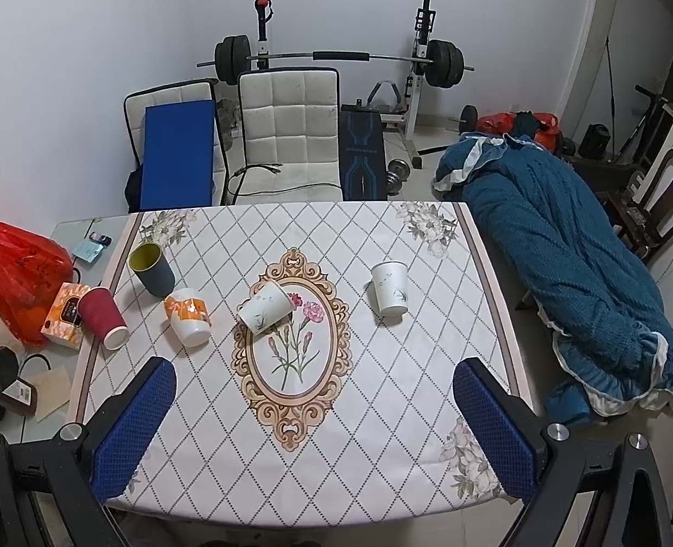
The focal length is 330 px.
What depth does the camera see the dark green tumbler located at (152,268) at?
around 55.5 cm
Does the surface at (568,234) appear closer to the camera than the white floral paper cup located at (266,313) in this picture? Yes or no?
no
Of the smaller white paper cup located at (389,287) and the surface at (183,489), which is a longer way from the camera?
the smaller white paper cup located at (389,287)
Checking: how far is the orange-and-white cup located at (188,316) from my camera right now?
around 54.3 cm
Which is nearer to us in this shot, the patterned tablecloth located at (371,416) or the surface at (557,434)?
the surface at (557,434)
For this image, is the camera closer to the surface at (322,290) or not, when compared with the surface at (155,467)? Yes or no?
no
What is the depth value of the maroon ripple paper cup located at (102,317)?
around 52.2 cm
